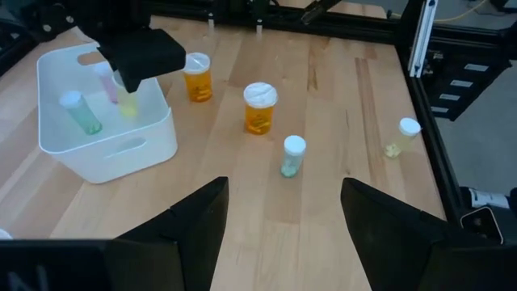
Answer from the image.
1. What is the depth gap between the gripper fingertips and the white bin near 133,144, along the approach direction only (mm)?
Roughly 191 millimetres
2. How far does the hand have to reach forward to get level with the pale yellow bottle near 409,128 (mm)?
Roughly 235 millimetres
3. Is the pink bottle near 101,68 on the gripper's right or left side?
Left
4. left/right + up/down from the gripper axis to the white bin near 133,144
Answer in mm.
Left: 159 millimetres; down: 44 millimetres
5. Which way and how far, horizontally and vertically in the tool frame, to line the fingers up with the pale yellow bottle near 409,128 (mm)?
Right: 185 millimetres; down: 37 millimetres
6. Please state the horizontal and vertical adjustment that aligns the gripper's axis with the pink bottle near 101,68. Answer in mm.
Left: 241 millimetres; up: 36 millimetres
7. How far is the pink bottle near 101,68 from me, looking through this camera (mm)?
Roughly 374 millimetres
